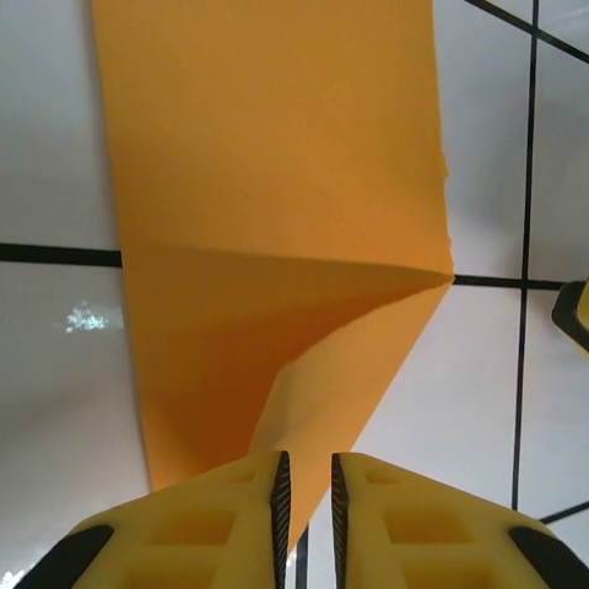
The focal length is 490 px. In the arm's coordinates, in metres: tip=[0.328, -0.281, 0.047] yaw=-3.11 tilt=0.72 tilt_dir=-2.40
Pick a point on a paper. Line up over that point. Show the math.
Paper: at (270, 184)
Spot straight below the gripper: (227, 426)
Offset right in the picture ≈ 0.013 m
Offset up in the picture ≈ 0.064 m
Picture right, in the arm's axes = (cos(yaw), sin(yaw)) = (cos(-3.11), sin(-3.11)) = (-1.000, -0.032)
Picture up, in the arm's axes = (-sin(yaw), cos(yaw)) = (0.032, -1.000)
Move = offset right × picture right + offset up × picture up = 0.013 × (-1.000, -0.032) + 0.064 × (0.032, -1.000) = (-0.011, -0.064) m
Goal = tip + move = (0.328, -0.281) + (-0.011, -0.064) = (0.317, -0.345) m
Distance to move = √((-0.011)² + (-0.064)²) = 0.065 m
Already lined up (within 0.02 m)? 0.065 ≥ 0.02, so no
